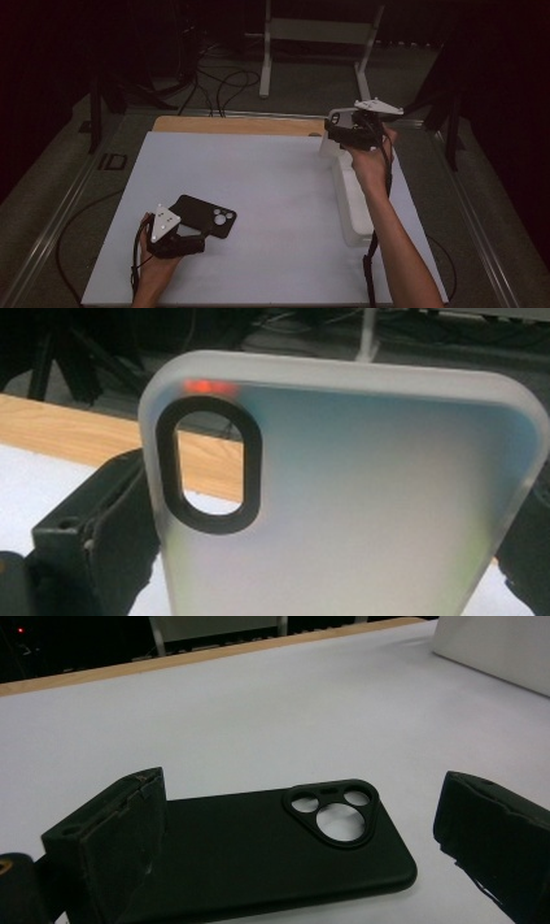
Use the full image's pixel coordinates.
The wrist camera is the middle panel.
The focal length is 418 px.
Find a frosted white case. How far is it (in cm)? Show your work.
Location: (334, 527)
Opposite edges: (154, 514), (514, 514)
Size in pixels = 514 - 154 = 360 px
Physical size ~ 6.7 cm
Distance = focal length * physical size / size in pixels = 418 * 6.7 / 360 = 7.8 cm
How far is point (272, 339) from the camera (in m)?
1.885
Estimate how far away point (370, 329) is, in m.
1.608
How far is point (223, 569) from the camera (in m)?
0.086
